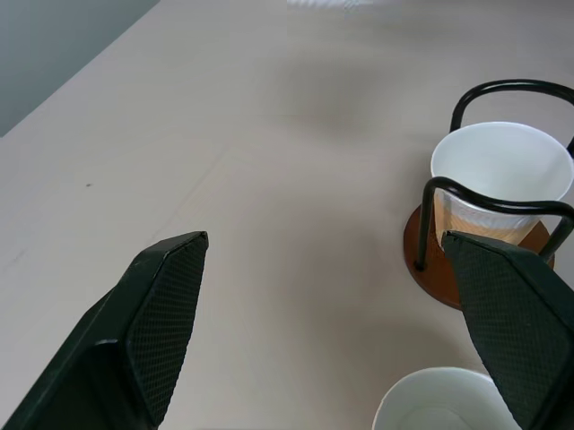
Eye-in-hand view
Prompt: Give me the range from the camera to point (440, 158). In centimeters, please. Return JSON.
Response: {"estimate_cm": 22.9}

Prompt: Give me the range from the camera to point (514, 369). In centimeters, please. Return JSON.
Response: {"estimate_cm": 7.2}

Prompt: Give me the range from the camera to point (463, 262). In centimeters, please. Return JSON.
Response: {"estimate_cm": 9.4}

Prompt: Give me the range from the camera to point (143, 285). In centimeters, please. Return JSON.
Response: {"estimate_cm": 6.7}

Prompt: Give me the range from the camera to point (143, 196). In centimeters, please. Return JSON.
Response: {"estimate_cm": 41.6}

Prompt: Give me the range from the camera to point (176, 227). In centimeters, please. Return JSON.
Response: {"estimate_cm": 37.7}

